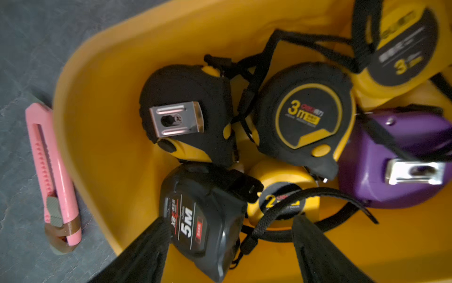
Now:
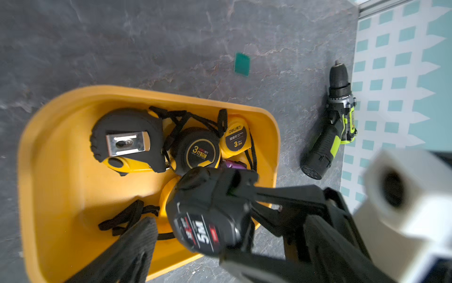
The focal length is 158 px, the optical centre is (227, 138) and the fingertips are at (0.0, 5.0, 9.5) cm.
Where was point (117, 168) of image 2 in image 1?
[171, 153]
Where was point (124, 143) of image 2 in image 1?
[173, 118]
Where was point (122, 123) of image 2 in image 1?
[166, 90]
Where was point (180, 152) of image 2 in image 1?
[264, 116]
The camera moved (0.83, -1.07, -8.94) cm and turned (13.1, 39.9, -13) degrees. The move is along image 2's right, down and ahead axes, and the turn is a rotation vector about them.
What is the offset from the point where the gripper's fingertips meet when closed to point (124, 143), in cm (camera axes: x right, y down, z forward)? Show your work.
Same point in image 1: (173, 118)
Lens distortion: small
Without the rotation = (173, 118) rotated by (-13.1, -39.9, 13) degrees = (-19, 115)
Shift in x = -19 - 124 = -143 px
Pixels from centre = -19 - 227 = -246 px
Depth = (focal length × move right - pixels from centre × move ahead) / shift = (158 × 0.83 - (-246) × (-8.94)) / (-143) = (131.14 - 2199.24) / (-143) = -2068.1 / (-143) = 14.5 cm
Right of the camera = (x - centre x) × depth / focal length = (124 - 227) × 14.5 / 158 = -9.5 cm
Down from the camera = (y - centre y) × depth / focal length = (143 - 138) × 14.5 / 158 = 0.5 cm
Offset = (right, down, depth) - fingertips = (-9.5, 0.5, 14.5) - (0.0, 5.0, 9.5) = (-9.5, -4.5, 5.0) cm
Between the fingers? no
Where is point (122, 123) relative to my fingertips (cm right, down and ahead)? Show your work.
Same point in image 1: (166, 90)
Lens distortion: small
Without the rotation = (166, 90) rotated by (-13.1, -39.9, 13) degrees = (-12, 68)
Shift in x = -12 - 122 = -134 px
Pixels from centre = -12 - 227 = -239 px
Depth = (focal length × move right - pixels from centre × move ahead) / shift = (158 × 0.83 - (-239) × (-8.94)) / (-134) = (131.14 - 2136.66) / (-134) = -2005.52 / (-134) = 15.0 cm
Right of the camera = (x - centre x) × depth / focal length = (122 - 227) × 15.0 / 158 = -10.0 cm
Down from the camera = (y - centre y) × depth / focal length = (123 - 138) × 15.0 / 158 = -1.4 cm
Offset = (right, down, depth) - fingertips = (-10.0, -1.4, 15.0) - (0.0, 5.0, 9.5) = (-10.0, -6.4, 5.5) cm
Between the fingers? no
